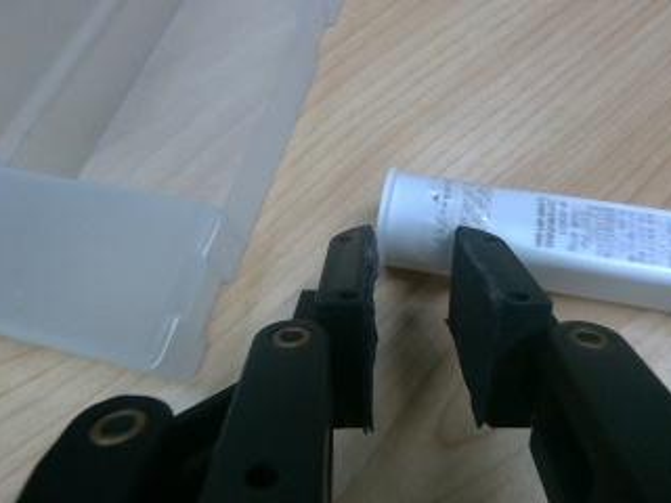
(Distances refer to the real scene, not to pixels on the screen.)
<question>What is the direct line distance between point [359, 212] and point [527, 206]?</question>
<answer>approx. 4.9 cm</answer>
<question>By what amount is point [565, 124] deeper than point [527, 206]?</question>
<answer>approx. 3.0 cm</answer>
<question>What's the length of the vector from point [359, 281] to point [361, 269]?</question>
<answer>approx. 0.5 cm</answer>
